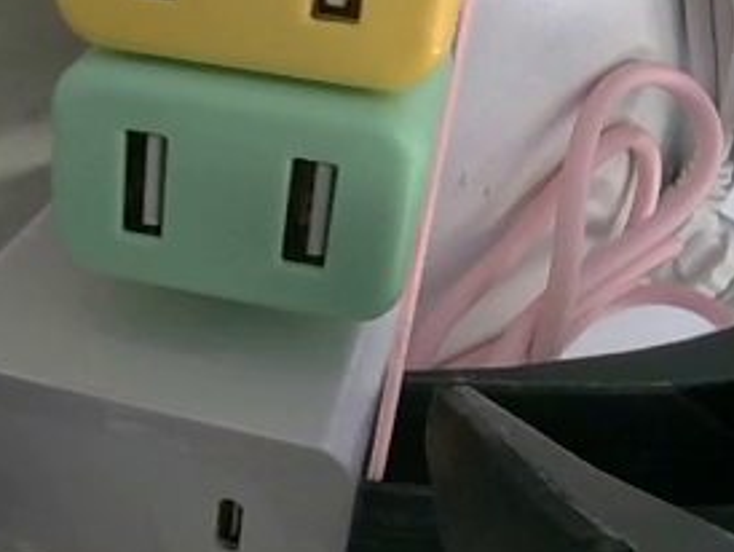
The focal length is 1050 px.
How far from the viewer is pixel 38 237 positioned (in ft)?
0.439

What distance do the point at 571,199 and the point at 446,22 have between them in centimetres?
18.0

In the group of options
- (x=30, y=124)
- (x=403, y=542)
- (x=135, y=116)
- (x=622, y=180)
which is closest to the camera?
(x=135, y=116)

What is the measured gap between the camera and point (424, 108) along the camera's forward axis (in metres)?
0.108

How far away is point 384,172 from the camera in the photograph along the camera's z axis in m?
0.102

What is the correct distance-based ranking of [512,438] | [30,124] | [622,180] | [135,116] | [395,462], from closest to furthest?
[135,116] < [512,438] < [30,124] < [395,462] < [622,180]

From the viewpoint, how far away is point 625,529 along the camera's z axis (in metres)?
0.098

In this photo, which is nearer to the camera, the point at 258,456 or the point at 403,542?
the point at 258,456

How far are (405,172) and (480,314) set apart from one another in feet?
0.676

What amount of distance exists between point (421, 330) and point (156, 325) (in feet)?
0.527

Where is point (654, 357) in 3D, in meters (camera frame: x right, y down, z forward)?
(0.054, 0.015, 0.209)

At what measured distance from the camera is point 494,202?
11.22 inches

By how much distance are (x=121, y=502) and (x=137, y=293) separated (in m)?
0.025

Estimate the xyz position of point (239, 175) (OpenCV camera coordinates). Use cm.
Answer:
(-1.3, -1.0, 10.4)

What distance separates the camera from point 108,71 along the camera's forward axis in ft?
0.335

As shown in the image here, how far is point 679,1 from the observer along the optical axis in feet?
1.069

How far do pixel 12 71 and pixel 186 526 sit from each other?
0.072m

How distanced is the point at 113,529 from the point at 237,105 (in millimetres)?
51

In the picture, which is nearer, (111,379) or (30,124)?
(111,379)

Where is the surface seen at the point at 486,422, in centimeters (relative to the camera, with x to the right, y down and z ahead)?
(1.4, 1.8, 13.1)

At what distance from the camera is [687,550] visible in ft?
0.308

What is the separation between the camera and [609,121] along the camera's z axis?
0.322 metres

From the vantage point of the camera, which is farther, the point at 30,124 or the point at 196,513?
the point at 30,124
